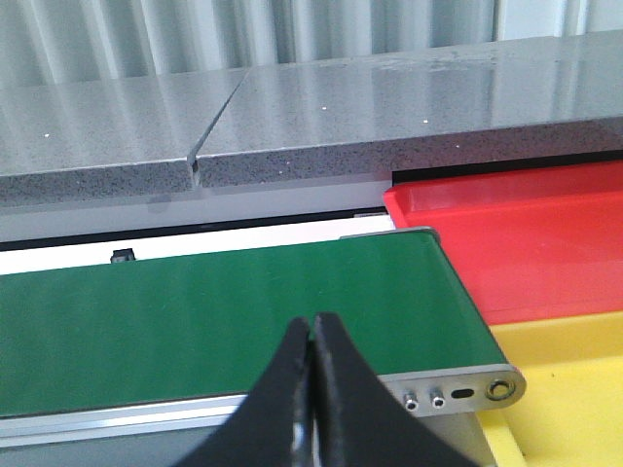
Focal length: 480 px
- To drag the red tray at (x=532, y=237) away from the centre of the photo, which way should it be pulled, right or left?
- Right
- If the goal is to get the yellow tray at (x=566, y=423) farther from the photo's vertical midline, should I tap its left or right side?
- Left
- Would cropping away the right half of the photo leave the part of the yellow tray at (x=566, y=423) in it?
- No
